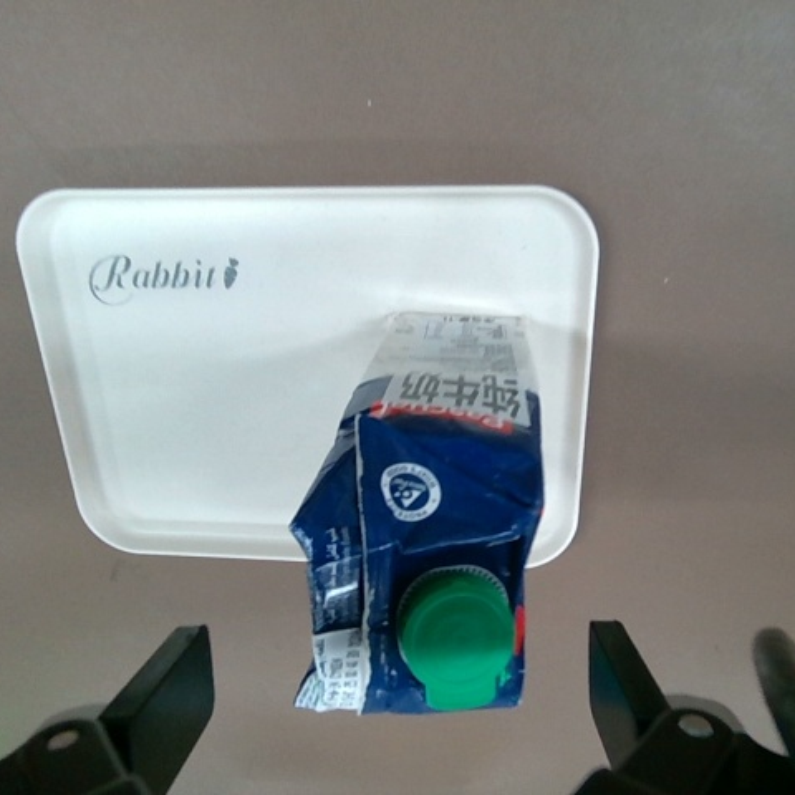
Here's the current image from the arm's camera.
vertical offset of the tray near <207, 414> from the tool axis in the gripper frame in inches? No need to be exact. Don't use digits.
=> up one inch
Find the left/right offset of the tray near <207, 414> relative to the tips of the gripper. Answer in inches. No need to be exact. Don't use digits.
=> left five inches
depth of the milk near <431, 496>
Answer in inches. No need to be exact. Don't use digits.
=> seven inches
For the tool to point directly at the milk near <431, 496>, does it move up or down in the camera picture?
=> up
